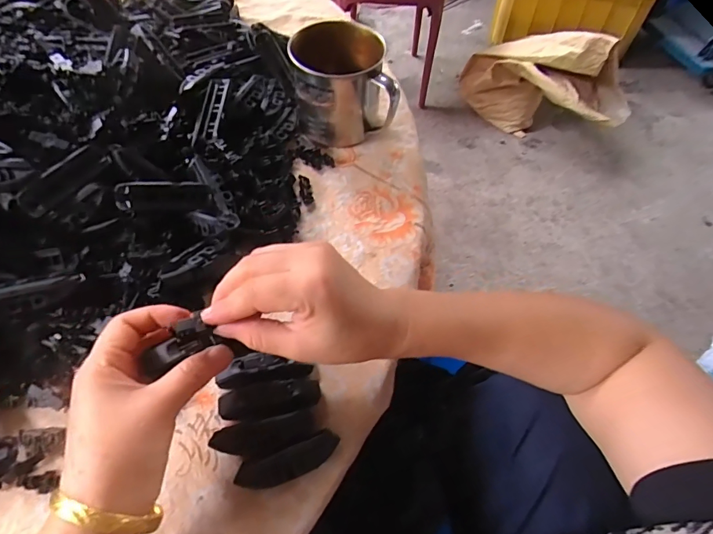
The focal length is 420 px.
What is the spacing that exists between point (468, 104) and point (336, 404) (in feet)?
3.885

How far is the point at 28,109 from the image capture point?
336mm

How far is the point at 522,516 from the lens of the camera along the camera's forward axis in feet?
1.198

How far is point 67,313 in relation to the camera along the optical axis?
0.311 metres

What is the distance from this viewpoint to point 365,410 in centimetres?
31.8

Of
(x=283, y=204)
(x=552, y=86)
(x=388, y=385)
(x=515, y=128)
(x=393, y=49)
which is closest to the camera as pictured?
(x=388, y=385)

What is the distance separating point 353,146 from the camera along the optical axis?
457 mm

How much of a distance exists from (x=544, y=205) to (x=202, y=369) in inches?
43.23

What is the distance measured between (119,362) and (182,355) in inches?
1.33

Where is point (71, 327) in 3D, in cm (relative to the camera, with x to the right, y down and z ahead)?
(-20.3, 4.3, 30.2)

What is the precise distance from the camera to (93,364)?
0.772 ft

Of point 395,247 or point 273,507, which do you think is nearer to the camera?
point 273,507

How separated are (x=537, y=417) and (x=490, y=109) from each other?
3.545ft

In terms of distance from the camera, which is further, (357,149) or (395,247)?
(357,149)

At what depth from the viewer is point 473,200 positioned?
120.3 centimetres

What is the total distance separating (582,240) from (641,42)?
1.662ft

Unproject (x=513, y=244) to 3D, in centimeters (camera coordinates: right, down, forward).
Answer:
(42.6, -6.0, 114.7)

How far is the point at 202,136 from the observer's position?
0.397 metres

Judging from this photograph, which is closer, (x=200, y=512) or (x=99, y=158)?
(x=200, y=512)

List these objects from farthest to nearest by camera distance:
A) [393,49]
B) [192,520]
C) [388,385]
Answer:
[393,49]
[388,385]
[192,520]

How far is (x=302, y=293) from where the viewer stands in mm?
235

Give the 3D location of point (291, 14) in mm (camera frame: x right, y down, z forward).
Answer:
(-87, -340, 569)

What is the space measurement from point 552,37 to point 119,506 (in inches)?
46.99
